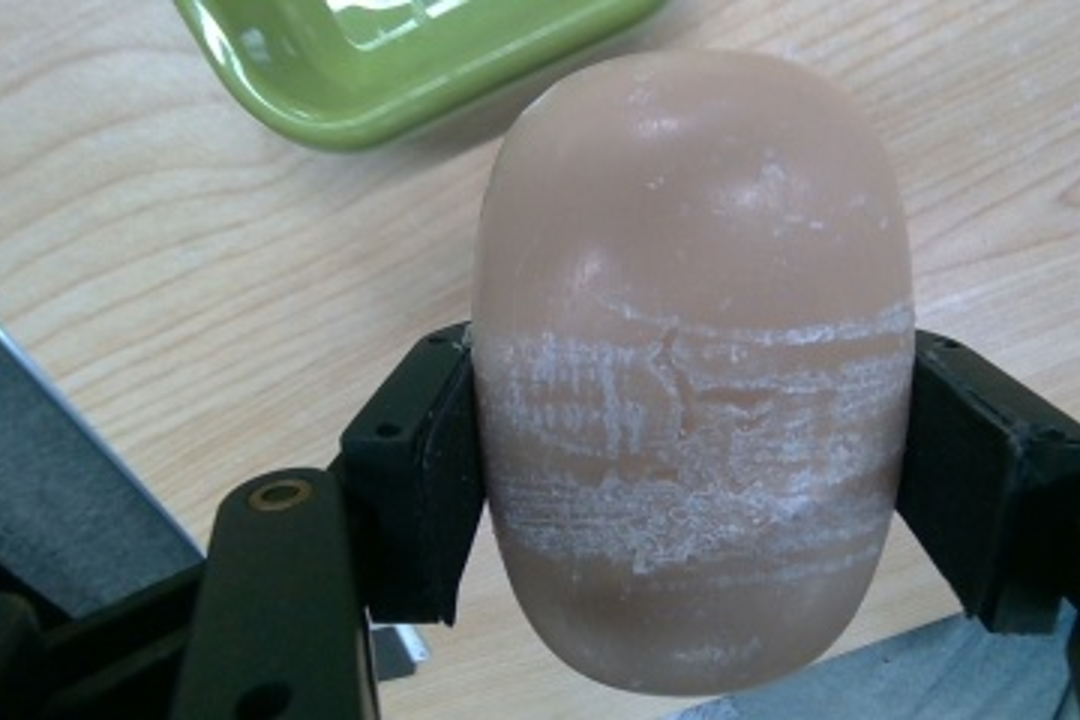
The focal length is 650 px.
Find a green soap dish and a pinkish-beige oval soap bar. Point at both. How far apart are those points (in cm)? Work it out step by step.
Green soap dish: pixel (346, 70), depth ≈ 13.8 cm
Pinkish-beige oval soap bar: pixel (694, 316), depth ≈ 6.4 cm
Gap in the image plane ≈ 8.7 cm
Depth gap = 13.8 - 6.4 = 7.4 cm
Straight-line distance = sqrt(gap in the image plane^2 + depth gap^2) = sqrt(8.7^2 + 7.4^2) = 11.4 cm
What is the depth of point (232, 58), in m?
0.11
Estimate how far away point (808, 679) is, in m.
0.29
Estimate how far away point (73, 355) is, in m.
0.17
